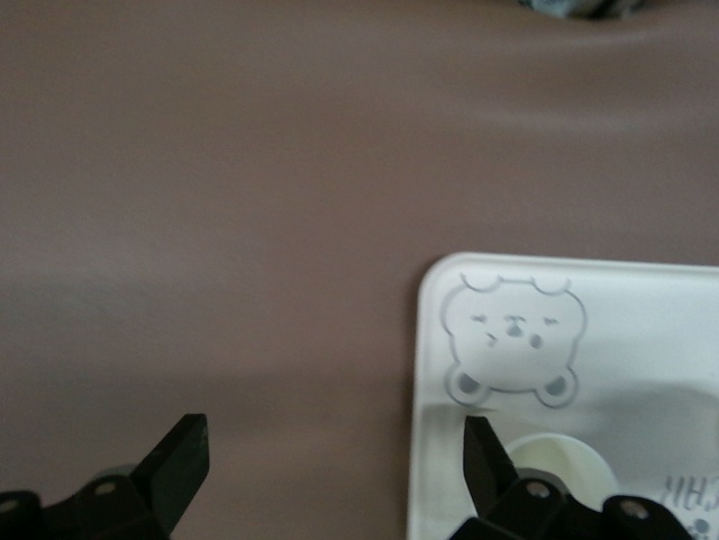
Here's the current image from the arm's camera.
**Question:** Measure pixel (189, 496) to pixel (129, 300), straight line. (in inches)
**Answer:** 7.4

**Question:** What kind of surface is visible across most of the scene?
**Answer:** Most of the scene shows a smooth, plain brown surface.

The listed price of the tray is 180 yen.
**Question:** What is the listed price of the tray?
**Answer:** The listed price of the tray is 180 yen.

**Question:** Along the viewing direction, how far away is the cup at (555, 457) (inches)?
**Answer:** 11.1

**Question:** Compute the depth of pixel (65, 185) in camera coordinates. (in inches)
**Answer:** 11.3

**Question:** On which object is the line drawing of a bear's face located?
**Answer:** On the white tray

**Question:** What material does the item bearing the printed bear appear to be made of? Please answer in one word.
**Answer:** Plastic

